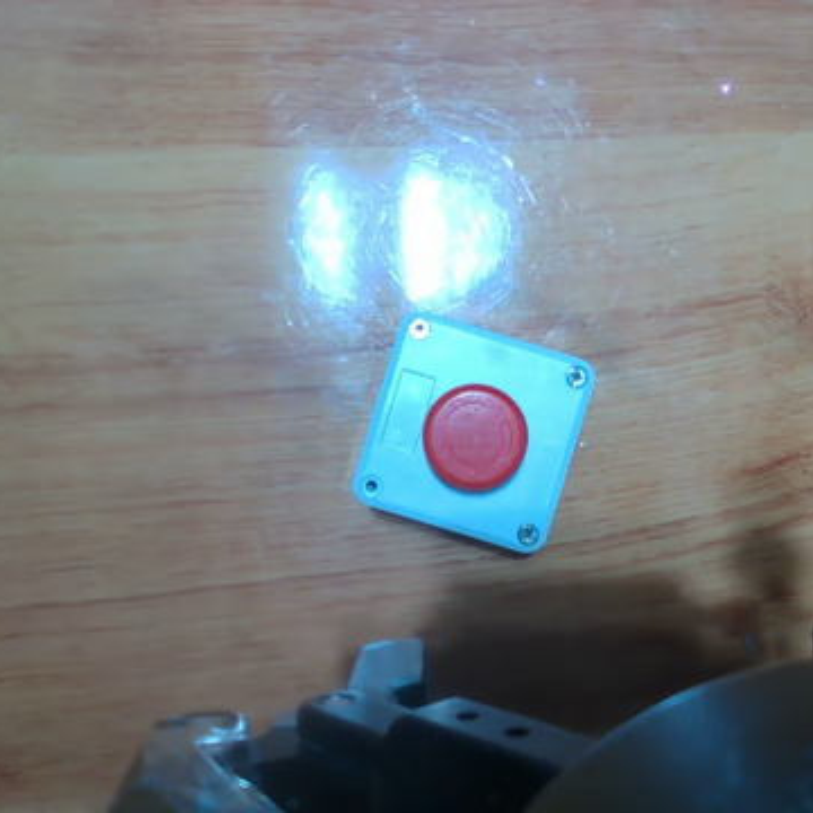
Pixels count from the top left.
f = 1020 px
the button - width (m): 0.034
